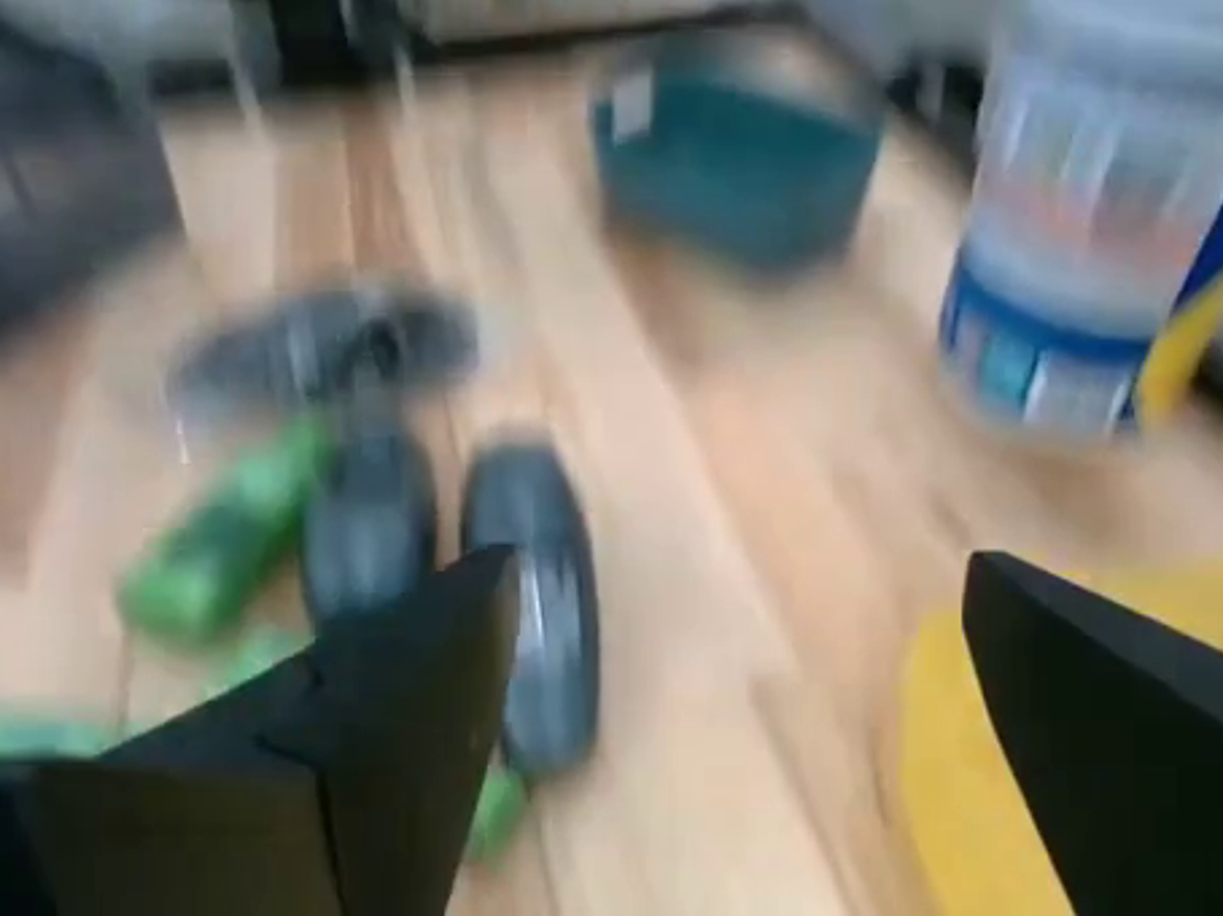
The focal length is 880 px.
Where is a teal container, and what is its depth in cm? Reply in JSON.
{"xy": [734, 162], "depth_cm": 53.5}
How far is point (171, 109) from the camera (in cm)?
61.2
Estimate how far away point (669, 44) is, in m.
0.68
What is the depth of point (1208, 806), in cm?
6.6
